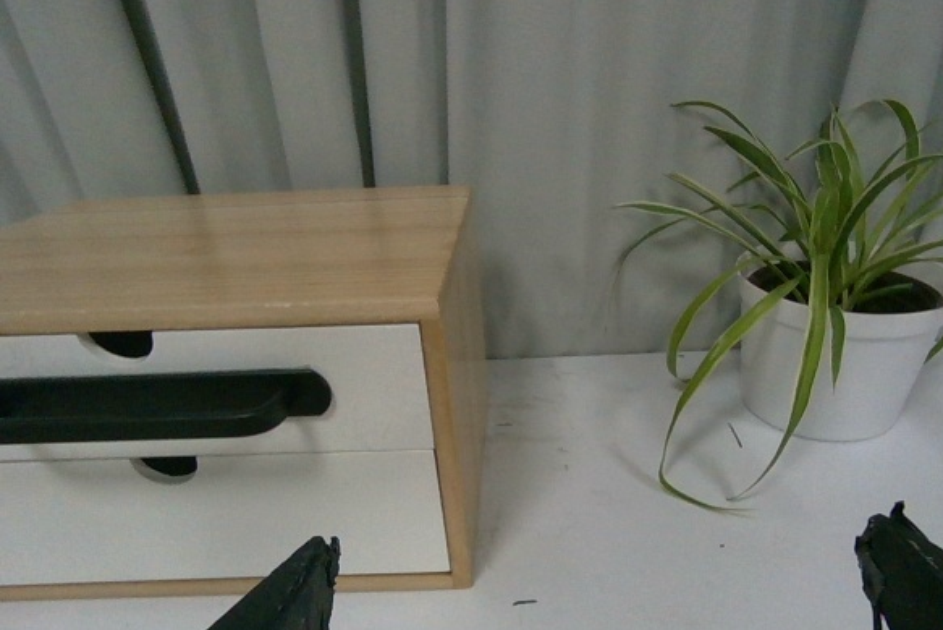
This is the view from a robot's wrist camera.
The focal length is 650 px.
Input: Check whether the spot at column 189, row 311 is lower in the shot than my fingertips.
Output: No
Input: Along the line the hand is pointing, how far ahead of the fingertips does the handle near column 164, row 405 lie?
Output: About 21.1 cm
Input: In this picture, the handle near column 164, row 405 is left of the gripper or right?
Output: Left
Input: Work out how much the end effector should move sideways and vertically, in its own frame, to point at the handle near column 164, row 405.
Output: Left: 19.4 cm, then down: 10.3 cm
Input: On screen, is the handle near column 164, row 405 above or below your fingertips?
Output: Above
